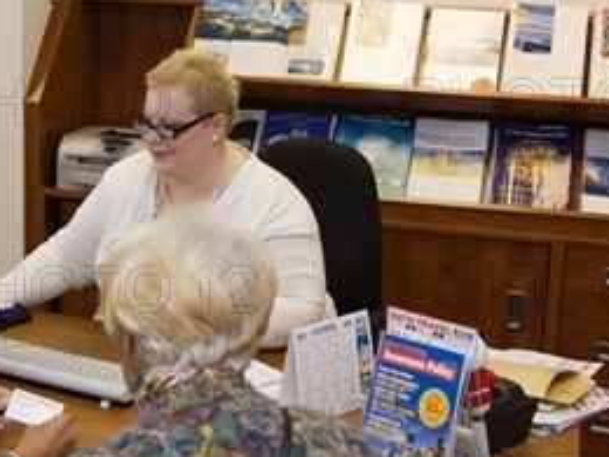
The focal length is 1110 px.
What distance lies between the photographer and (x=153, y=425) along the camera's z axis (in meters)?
1.33

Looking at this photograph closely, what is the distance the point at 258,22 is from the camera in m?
3.92

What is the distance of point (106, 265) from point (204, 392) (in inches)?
11.0

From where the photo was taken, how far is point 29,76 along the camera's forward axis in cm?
386

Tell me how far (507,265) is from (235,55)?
1159mm

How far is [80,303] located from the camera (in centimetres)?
403

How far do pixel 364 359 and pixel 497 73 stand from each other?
6.14 feet

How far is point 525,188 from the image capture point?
12.1ft

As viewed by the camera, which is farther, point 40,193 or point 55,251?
point 40,193

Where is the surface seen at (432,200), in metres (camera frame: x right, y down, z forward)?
(0.41, -0.09, 3.66)

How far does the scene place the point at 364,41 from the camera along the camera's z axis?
12.6 feet

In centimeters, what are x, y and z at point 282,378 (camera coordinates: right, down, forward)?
(-4, 27, 205)

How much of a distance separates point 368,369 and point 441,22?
79.7 inches

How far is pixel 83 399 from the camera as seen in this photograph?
2104mm

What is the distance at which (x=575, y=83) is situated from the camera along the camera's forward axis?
3676 mm

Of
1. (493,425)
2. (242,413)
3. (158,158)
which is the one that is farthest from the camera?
(158,158)

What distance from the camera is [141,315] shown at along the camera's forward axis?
4.66 ft

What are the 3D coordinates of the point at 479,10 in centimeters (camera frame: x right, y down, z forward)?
(60, -75, 389)

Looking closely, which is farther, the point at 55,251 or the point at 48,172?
the point at 48,172

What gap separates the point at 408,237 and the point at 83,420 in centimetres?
185

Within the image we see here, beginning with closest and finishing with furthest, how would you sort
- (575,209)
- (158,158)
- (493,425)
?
(493,425) → (158,158) → (575,209)

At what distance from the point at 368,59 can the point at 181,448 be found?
2.65 meters

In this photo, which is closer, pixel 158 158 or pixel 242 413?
pixel 242 413
